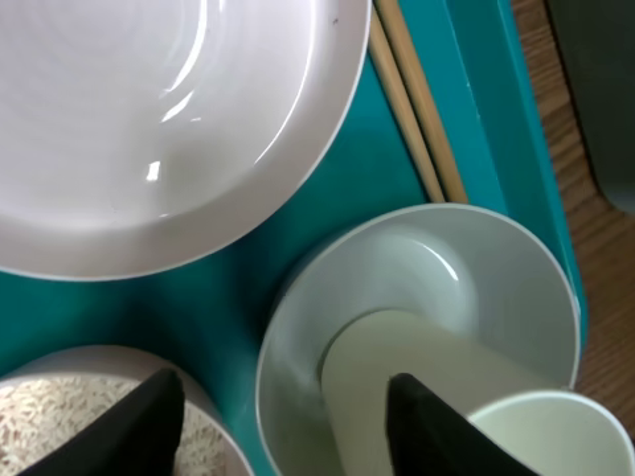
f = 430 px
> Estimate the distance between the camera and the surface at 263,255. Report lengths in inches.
Approximately 6.8 inches
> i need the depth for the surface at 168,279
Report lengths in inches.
Approximately 6.5 inches
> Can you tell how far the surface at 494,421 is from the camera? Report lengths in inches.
Approximately 4.2 inches
